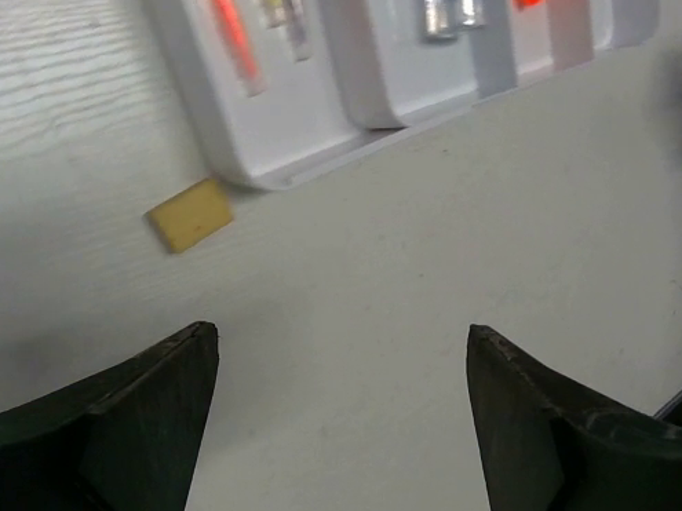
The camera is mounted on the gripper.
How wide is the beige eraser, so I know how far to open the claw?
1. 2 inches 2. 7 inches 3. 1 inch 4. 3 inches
3. 1 inch

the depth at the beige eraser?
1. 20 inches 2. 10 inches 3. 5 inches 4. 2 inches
2. 10 inches

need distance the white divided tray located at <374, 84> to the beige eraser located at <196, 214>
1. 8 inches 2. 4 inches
2. 4 inches

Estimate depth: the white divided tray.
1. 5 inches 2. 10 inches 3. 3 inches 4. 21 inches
2. 10 inches

